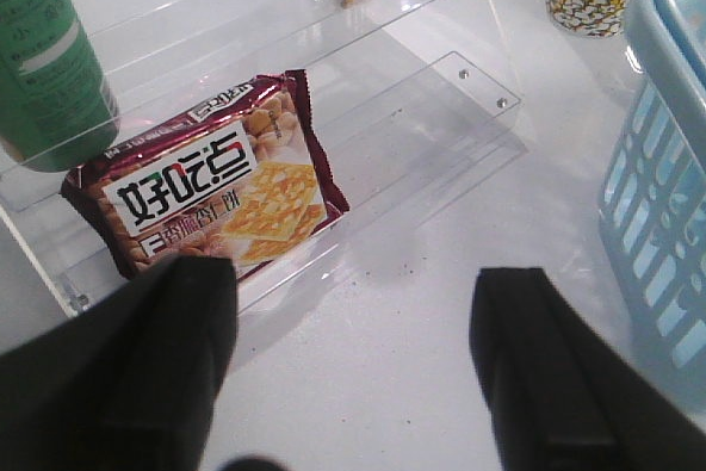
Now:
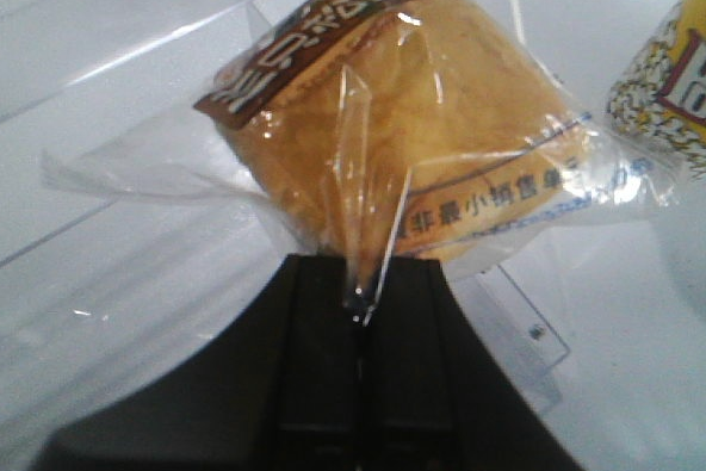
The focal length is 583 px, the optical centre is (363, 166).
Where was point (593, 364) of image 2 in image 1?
[544, 132]
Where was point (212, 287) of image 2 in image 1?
hidden
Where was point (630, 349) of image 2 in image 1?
[569, 124]
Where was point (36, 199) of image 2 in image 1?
[178, 69]
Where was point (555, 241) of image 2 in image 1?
[514, 73]
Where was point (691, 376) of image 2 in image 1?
[614, 135]
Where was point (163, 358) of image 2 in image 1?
hidden
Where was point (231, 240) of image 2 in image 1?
hidden
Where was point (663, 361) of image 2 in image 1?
[593, 129]
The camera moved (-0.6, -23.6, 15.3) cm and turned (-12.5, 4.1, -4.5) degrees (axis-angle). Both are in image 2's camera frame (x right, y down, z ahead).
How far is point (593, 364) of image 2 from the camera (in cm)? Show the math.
In image 1: (544, 132)
Lens distortion: small
Without the rotation = (544, 132) rotated by (12.5, -4.1, 4.5) degrees = (512, 16)
Parallax in y = 16 - 364 = -348 px
Pixels from centre = 16 - 166 = -150 px
Depth = (focal length × move down - pixels from centre × move ahead) / parallax = (583 × (-23.6) - (-150) × 15.3) / (-348) = (-13758.8 - (-2295)) / (-348) = -11463.8 / (-348) = 32.9 cm
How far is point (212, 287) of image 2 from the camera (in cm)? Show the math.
In image 1: hidden, so can't triangulate
Depth by eye ≈ 32.7 cm
